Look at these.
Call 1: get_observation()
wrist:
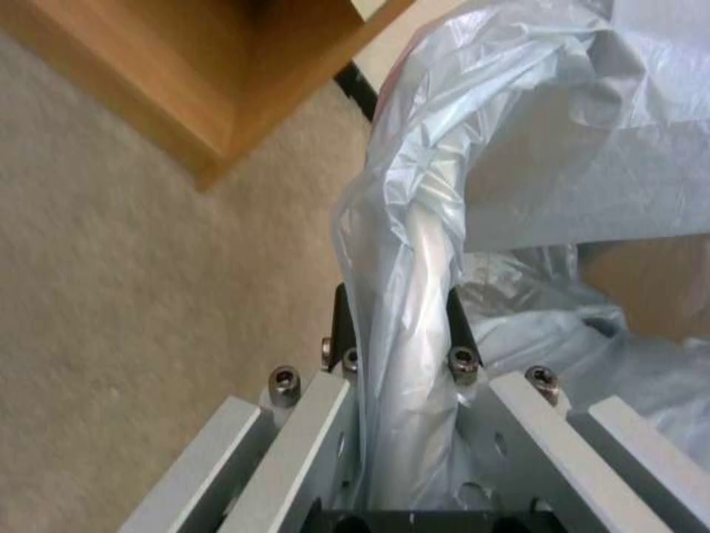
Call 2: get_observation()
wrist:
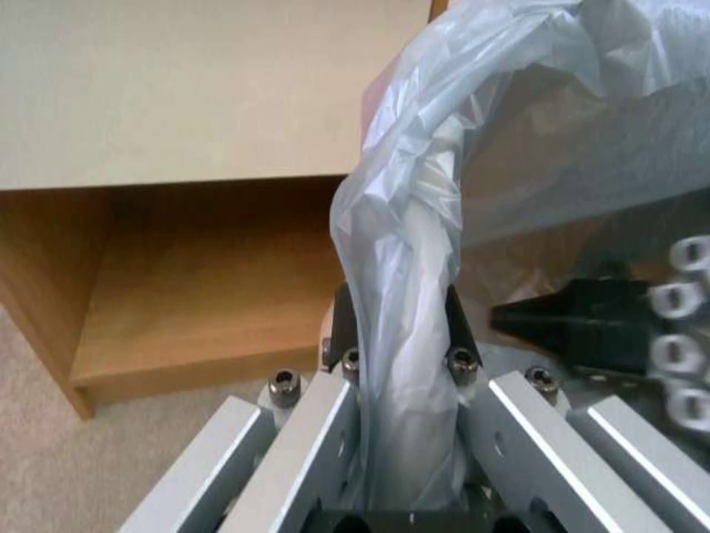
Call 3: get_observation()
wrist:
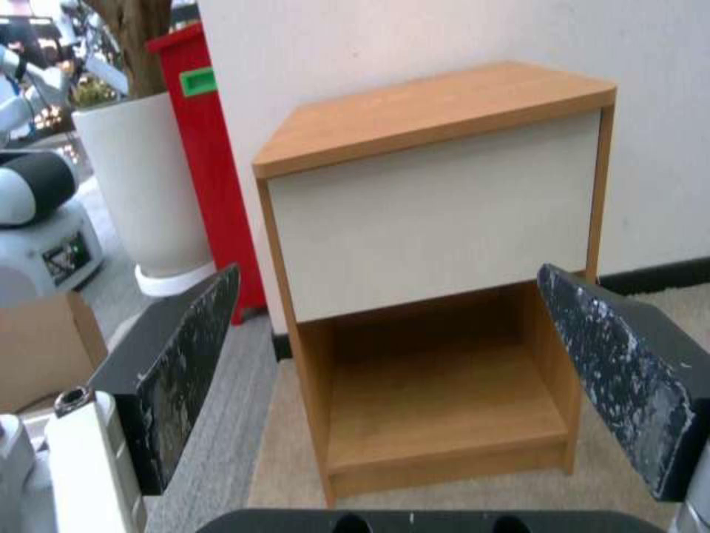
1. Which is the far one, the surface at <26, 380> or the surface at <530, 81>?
The surface at <26, 380>.
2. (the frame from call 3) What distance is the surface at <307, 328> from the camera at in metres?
0.529m.
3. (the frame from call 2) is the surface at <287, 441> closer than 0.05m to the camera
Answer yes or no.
No.
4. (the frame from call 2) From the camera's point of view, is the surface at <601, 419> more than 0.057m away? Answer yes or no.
Yes.
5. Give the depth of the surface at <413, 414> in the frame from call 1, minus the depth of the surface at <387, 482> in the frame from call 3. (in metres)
-0.485m.
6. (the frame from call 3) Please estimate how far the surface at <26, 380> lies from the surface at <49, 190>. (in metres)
0.647m.
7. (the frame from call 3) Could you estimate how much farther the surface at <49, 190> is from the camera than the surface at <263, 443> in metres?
0.567m.
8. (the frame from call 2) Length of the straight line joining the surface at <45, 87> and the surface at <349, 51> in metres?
0.201m.
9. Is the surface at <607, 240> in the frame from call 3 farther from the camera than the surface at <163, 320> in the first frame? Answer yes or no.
Yes.
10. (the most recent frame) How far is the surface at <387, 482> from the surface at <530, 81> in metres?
0.484m.
